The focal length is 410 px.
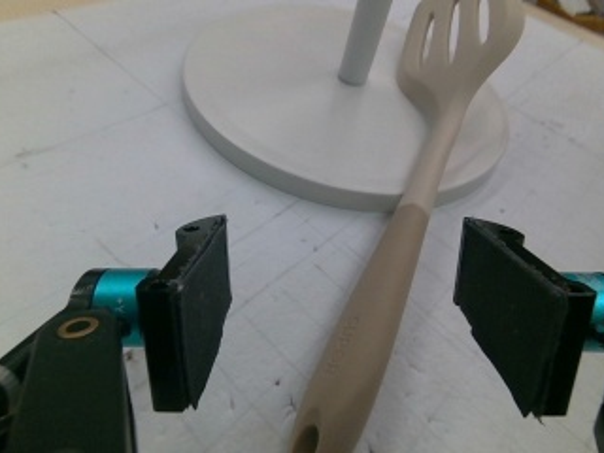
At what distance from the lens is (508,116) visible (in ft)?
0.949

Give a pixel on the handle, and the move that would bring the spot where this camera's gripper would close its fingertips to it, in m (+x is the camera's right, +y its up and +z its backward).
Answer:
(395, 274), offset (0.028, -0.012, -0.054)

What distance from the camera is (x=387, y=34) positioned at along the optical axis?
313 mm

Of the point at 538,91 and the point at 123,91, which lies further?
the point at 538,91

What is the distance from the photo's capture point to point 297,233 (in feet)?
0.628

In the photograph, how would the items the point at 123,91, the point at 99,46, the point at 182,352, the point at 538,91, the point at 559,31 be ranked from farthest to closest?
the point at 559,31
the point at 538,91
the point at 99,46
the point at 123,91
the point at 182,352

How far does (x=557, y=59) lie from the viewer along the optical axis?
1.204 ft

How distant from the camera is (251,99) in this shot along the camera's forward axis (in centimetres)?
23.3

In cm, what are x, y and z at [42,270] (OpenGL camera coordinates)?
(-10.1, -1.7, -16.0)

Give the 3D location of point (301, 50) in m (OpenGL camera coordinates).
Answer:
(-0.001, 0.120, -0.277)

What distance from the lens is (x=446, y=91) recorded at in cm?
23.9

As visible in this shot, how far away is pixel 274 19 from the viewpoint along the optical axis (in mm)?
298

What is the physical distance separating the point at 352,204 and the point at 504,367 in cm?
12.9

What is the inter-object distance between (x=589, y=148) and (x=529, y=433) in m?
0.217

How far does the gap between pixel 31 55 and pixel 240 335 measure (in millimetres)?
220

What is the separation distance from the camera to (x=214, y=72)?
244 millimetres

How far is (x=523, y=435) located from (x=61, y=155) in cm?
23.3

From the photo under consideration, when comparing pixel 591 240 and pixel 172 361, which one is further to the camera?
pixel 591 240
